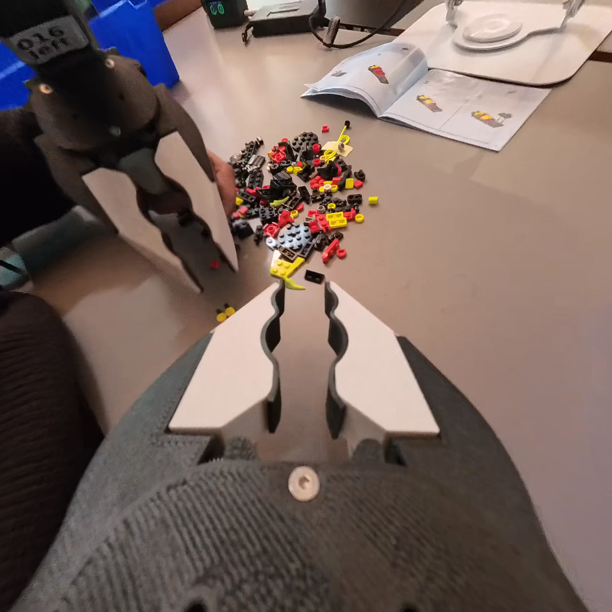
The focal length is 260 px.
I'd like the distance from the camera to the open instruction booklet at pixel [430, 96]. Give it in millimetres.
295
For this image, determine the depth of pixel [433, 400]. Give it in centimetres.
7.0
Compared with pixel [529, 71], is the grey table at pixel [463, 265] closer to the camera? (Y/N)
Y
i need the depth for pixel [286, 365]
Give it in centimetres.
19.3
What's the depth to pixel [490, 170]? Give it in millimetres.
235
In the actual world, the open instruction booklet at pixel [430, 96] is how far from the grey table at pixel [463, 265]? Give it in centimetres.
23.1
